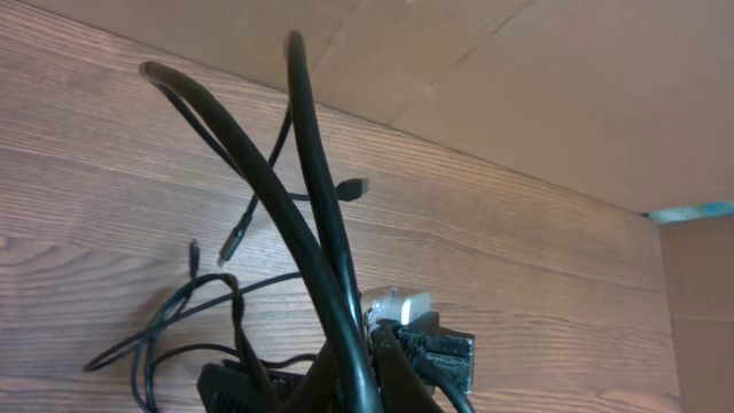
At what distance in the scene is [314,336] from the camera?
1.542 feet

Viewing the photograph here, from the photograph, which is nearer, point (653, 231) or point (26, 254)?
point (26, 254)

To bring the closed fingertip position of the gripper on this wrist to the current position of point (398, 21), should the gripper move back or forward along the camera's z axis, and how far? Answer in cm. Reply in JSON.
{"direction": "forward", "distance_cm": 29.3}

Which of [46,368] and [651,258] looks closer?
[46,368]

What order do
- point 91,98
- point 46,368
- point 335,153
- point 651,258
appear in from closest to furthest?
point 46,368, point 91,98, point 335,153, point 651,258

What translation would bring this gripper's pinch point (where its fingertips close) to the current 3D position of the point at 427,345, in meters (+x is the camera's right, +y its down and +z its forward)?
(0.025, 0.023, 0.058)

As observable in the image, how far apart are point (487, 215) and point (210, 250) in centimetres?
44.7

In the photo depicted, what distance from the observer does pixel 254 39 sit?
0.433 metres

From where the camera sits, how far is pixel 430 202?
597mm

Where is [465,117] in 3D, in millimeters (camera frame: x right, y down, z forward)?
(143, -132, 549)

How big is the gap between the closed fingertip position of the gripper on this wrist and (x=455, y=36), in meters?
0.387

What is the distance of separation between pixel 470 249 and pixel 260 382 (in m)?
0.479

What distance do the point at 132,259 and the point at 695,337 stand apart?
104.1 centimetres

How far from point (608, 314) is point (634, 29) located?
1.876 feet

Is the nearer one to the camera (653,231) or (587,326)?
(587,326)

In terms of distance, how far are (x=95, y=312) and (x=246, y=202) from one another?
7.59 inches

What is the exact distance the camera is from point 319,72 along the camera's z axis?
48.0cm

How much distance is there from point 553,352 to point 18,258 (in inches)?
29.45

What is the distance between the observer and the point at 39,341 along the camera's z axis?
0.354 metres

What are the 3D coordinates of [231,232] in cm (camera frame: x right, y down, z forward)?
(-16.7, 3.0, 45.4)

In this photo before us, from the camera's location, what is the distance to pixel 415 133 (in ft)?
1.986

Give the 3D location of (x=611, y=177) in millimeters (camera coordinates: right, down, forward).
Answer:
(456, -57, 692)

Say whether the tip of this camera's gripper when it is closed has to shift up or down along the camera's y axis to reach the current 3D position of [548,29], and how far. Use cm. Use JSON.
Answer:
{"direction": "up", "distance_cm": 21.6}

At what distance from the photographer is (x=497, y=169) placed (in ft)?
2.228

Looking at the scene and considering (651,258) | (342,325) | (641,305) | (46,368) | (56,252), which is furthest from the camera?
(651,258)

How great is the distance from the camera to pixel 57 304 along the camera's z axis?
1.202 ft

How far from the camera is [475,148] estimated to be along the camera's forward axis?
0.634 m
